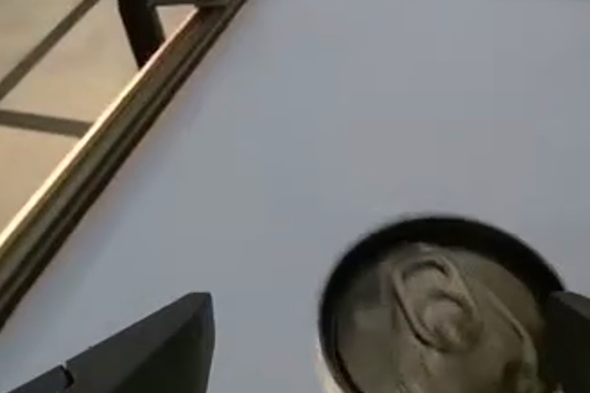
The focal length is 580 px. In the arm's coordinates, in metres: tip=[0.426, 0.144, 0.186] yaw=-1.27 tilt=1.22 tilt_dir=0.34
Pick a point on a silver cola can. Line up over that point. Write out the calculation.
Silver cola can: pixel (438, 383)
Going straight down, the gripper lands at: (384, 383)
Gap right in the picture ~ 0.011 m
Gap up in the picture ~ -0.001 m
Picture right, in the arm's axes = (cos(yaw), sin(yaw)) = (cos(-1.27), sin(-1.27)) = (0.296, -0.955)
Picture up, in the arm's axes = (-sin(yaw), cos(yaw)) = (0.955, 0.296)
Move = gap right * picture right + gap up * picture up = 0.011 * (0.296, -0.955) + (-0.001) * (0.955, 0.296) = (0.002, -0.011) m
Target = tip + move = (0.426, 0.144) + (0.002, -0.011) = (0.428, 0.133) m
Length of the move = sqrt(0.002**2 + (-0.011)**2) = 0.011 m
Lined up before moving (within 0.02 m)? 0.011 < 0.02, so yes
